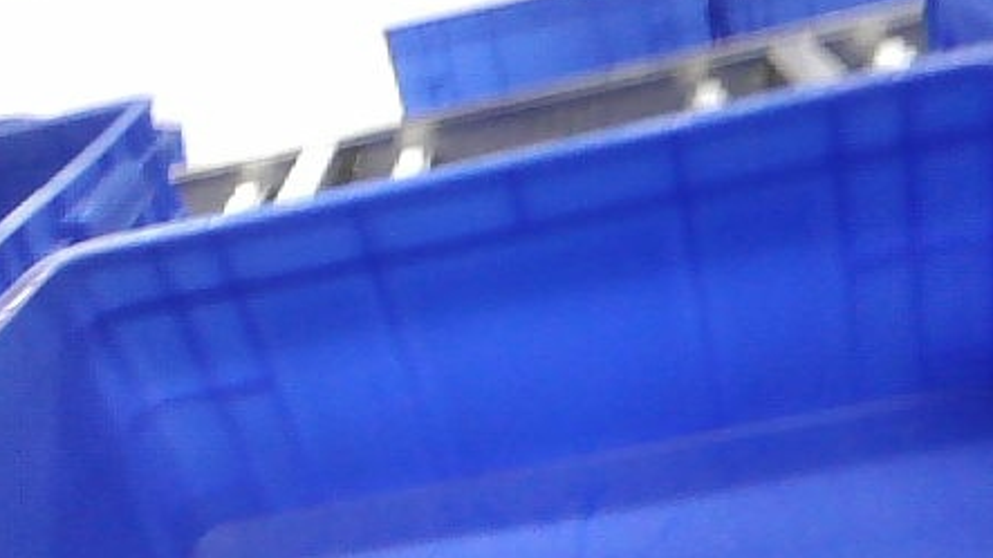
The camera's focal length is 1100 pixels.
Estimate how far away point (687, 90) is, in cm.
113.0
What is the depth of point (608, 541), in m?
0.487
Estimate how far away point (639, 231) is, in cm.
48.0
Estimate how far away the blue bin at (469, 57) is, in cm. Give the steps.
Actual span ≈ 41.9 cm
Opposite edges: (395, 74), (703, 4)
Span in pixels = √((703 - 395)² + (74 - 4)²) = 316 px
Distance from the camera = focal length · actual span / span in pixels = 1100 · 41.9 / 316 = 145.9 cm
